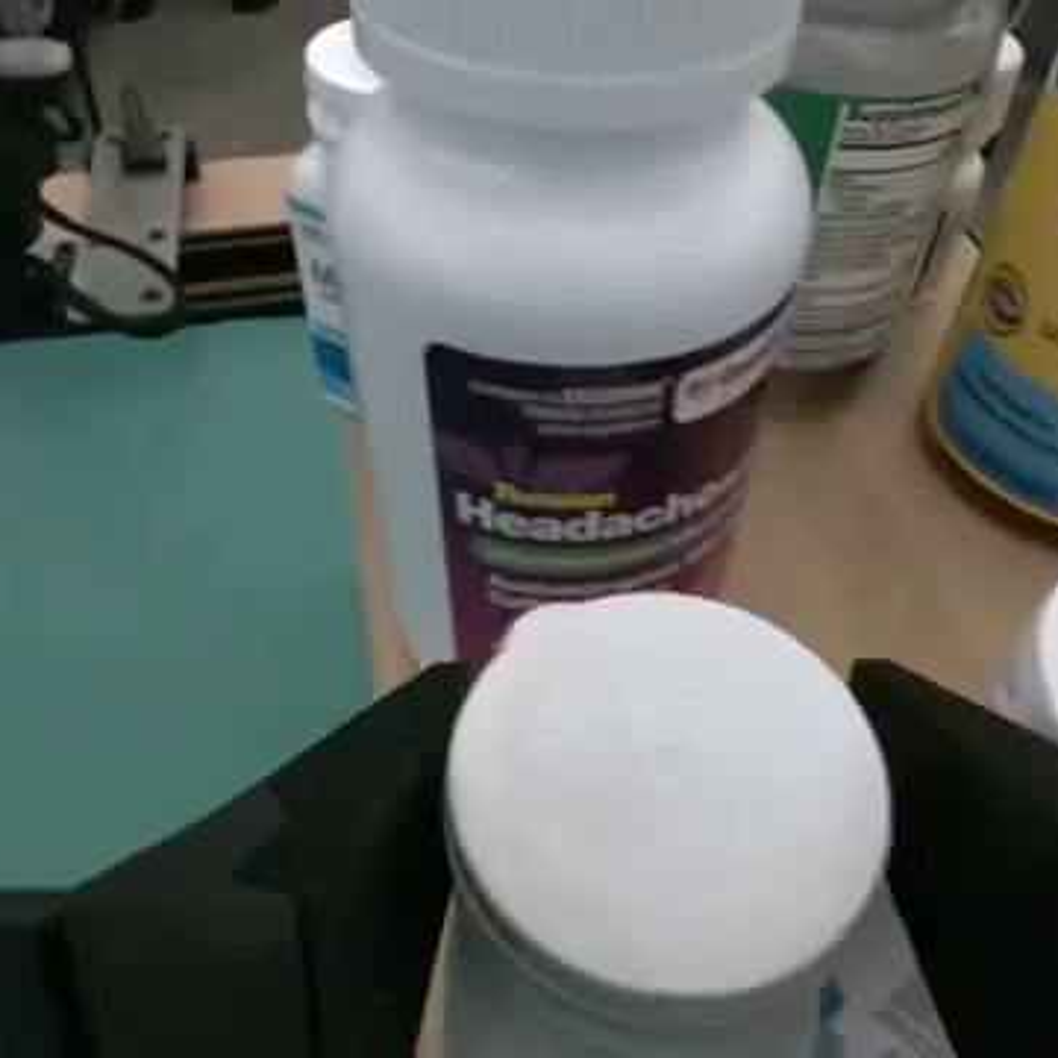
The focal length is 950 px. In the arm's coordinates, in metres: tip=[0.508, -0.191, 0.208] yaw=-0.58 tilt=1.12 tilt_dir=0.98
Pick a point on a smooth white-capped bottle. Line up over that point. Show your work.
Smooth white-capped bottle: pixel (665, 771)
Where the gripper would land: (658, 695)
Offset right in the image ≈ -0.002 m
Offset up in the image ≈ -0.019 m
Image right, in the arm's axes = (cos(yaw), sin(yaw)) = (cos(-0.58), sin(-0.58)) = (0.836, -0.548)
Image up, in the arm's axes = (-sin(yaw), cos(yaw)) = (0.548, 0.836)
Move = offset right × image right + offset up × image up = -0.002 × (0.836, -0.548) + (-0.019) × (0.548, 0.836) = (-0.012, -0.015) m
New position = tip + move = (0.508, -0.191) + (-0.012, -0.015) = (0.496, -0.206) m
Length of the move = √((-0.012)² + (-0.015)²) = 0.019 m
Lined up already (within 0.02 m)? 0.019 < 0.02, so yes
